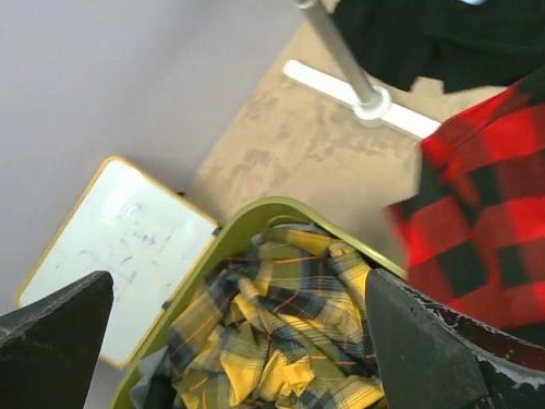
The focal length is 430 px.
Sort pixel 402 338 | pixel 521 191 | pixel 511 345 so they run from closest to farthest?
pixel 511 345
pixel 402 338
pixel 521 191

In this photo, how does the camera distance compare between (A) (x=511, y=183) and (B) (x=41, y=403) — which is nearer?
(B) (x=41, y=403)

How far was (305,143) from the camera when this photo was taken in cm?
69.5

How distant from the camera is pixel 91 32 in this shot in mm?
554

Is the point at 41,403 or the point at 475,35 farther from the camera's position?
the point at 475,35

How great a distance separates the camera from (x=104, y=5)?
550mm

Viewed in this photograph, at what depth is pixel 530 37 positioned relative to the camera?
1.752ft

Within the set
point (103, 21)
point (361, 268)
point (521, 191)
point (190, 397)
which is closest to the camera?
point (521, 191)

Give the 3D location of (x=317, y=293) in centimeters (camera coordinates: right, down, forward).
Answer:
(4.8, 9.6, 45.7)

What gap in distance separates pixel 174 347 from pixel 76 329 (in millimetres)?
422

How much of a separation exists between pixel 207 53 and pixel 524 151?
1.666 feet

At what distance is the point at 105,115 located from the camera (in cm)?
62.5

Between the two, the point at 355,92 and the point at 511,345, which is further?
the point at 355,92

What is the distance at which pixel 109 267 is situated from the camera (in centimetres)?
67.6

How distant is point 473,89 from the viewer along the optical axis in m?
0.588

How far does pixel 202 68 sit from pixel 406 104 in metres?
0.329

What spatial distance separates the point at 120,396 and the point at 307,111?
1.649ft

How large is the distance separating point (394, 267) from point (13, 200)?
0.526 m

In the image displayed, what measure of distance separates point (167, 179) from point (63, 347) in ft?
2.203

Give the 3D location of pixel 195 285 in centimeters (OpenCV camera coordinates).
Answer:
(-9.3, 9.8, 51.3)

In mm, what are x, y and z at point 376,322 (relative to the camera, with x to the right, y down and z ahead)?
(33, 37, 134)

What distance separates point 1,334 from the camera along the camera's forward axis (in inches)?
3.39

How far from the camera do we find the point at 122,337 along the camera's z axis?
0.694 m
